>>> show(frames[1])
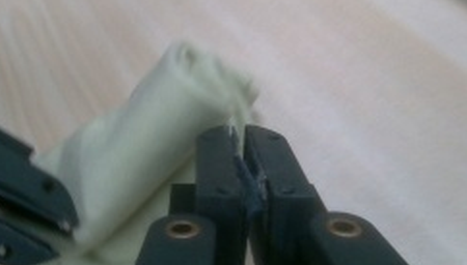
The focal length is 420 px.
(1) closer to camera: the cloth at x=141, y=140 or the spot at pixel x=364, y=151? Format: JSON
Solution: {"value": "cloth at x=141, y=140"}
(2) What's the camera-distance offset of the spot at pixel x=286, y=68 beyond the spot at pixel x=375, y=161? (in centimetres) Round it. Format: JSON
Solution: {"value_cm": 2}
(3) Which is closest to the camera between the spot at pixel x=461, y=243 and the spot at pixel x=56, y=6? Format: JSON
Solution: {"value": "spot at pixel x=461, y=243"}
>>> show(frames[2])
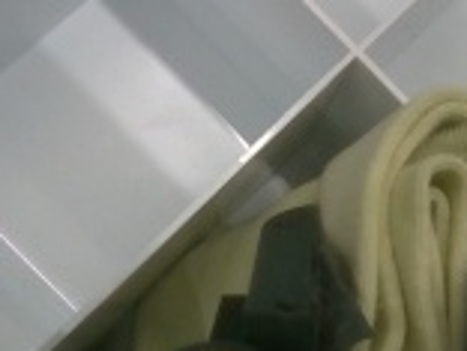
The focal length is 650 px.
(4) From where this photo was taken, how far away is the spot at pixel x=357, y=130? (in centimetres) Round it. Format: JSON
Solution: {"value_cm": 13}
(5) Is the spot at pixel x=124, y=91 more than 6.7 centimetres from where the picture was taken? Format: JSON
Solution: {"value": true}
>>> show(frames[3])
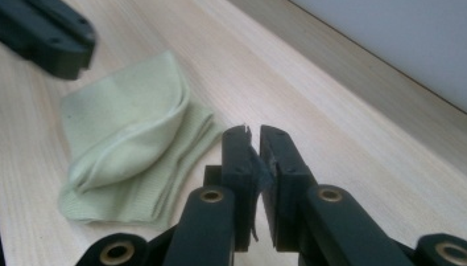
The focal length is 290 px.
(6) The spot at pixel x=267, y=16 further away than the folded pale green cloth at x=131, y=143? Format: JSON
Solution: {"value": true}
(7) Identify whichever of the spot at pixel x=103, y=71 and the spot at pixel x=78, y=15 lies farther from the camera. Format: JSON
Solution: {"value": "spot at pixel x=103, y=71"}
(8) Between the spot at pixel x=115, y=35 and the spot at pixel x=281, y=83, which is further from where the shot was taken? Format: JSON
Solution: {"value": "spot at pixel x=115, y=35"}
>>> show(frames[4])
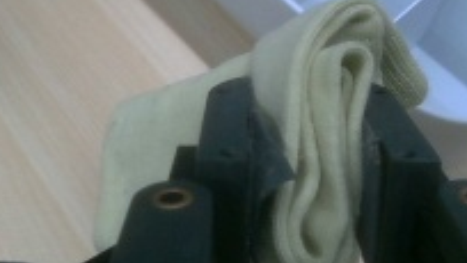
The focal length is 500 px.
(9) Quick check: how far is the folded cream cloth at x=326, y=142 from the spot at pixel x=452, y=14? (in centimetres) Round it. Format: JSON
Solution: {"value_cm": 18}
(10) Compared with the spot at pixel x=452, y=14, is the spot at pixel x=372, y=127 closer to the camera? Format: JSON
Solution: {"value": true}
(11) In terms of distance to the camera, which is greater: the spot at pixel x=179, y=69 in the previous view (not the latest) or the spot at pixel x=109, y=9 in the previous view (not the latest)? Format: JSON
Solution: {"value": "spot at pixel x=109, y=9 in the previous view (not the latest)"}
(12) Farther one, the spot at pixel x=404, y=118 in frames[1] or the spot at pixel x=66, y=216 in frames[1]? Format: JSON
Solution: {"value": "spot at pixel x=404, y=118 in frames[1]"}
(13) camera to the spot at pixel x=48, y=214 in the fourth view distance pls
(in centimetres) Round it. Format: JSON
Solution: {"value_cm": 26}
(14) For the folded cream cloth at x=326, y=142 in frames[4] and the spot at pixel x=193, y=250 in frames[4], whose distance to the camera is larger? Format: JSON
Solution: {"value": "folded cream cloth at x=326, y=142 in frames[4]"}
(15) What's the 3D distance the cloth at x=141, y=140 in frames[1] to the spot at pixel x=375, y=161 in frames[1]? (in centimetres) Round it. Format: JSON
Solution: {"value_cm": 8}
